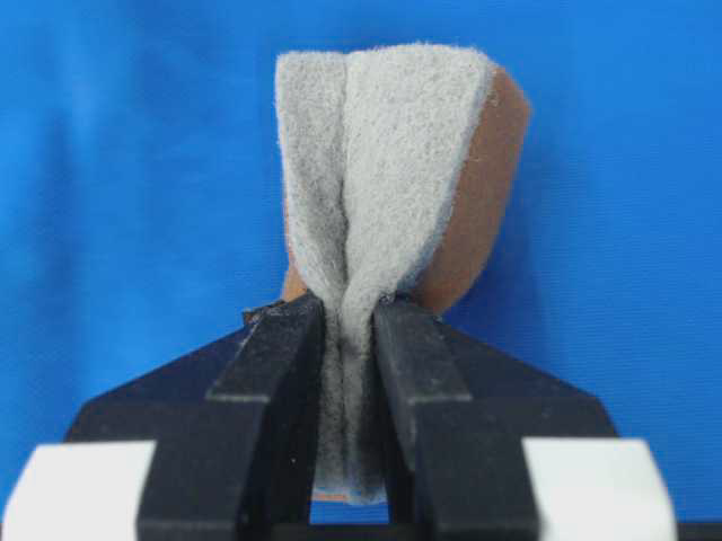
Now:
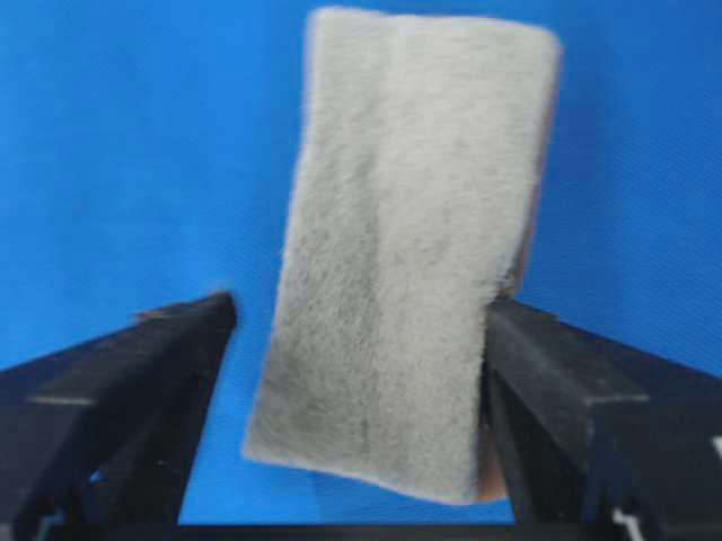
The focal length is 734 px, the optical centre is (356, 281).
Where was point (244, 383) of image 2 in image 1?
hidden
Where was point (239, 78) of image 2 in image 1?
[546, 144]
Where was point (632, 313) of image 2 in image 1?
out of view
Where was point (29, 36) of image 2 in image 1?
hidden
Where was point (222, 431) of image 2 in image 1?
hidden
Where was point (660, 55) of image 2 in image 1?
out of view
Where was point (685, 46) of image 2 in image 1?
out of view
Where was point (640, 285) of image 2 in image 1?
out of view
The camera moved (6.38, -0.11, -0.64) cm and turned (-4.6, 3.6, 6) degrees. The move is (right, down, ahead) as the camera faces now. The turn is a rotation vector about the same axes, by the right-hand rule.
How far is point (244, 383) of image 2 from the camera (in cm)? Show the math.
Match in image 1: hidden, so can't triangulate
Depth ≈ 18.7 cm
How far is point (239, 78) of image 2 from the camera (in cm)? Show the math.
Match in image 1: (546, 144)
Lens distortion: small
Corrected for the turn = (546, 144) rotated by (4.6, -3.6, -6) degrees = (482, 67)
Shift in x = 482 - 239 = 243 px
Pixels from centre = 482 - 356 = 126 px
Depth = (focal length * move right - pixels from centre * move ahead) / shift = (734 * 6.38 - 126 * (-0.64)) / 243 = (4682.92 - (-80.64)) / 243 = 4763.56 / 243 = 19.6 cm
